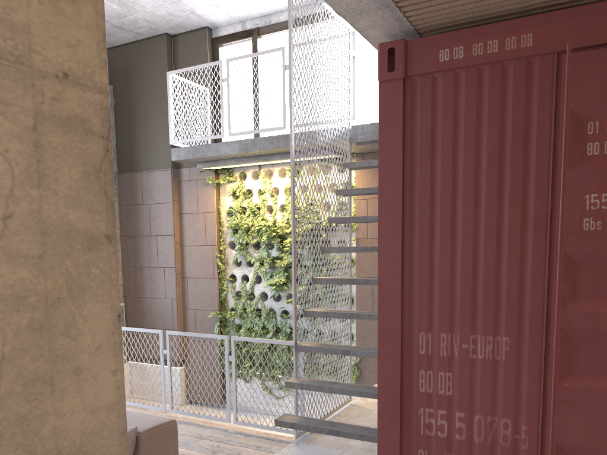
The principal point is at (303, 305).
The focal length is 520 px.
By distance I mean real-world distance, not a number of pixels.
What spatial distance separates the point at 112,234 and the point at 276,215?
6.41m

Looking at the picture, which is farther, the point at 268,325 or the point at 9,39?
the point at 268,325

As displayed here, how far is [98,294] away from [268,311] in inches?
256

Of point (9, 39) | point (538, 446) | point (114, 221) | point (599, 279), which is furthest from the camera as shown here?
point (538, 446)

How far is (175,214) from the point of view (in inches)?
319

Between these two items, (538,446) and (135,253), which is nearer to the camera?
(538,446)

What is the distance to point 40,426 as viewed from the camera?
3.48 feet

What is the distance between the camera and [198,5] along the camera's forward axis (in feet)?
22.7

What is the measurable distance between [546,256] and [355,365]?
4172mm

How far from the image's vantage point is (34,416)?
41.2 inches

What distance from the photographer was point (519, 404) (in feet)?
10.4

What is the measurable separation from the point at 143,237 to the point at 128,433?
19.0 feet

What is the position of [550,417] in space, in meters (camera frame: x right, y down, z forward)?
(1.40, 0.63, 2.93)

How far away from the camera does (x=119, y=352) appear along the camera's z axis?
1236 millimetres

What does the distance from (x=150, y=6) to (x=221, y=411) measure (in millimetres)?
5826

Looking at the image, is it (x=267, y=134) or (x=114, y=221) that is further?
(x=267, y=134)

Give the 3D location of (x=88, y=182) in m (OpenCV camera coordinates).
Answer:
(-0.47, -0.27, 1.14)

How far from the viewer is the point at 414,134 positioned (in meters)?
3.30

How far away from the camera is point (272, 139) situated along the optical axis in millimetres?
6284

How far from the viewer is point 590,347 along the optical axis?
2.95 m

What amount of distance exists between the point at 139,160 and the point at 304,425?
5.81m

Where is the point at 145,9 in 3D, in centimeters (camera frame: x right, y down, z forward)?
(-214, -400, 703)

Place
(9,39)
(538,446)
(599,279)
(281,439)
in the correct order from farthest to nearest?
(281,439), (538,446), (599,279), (9,39)
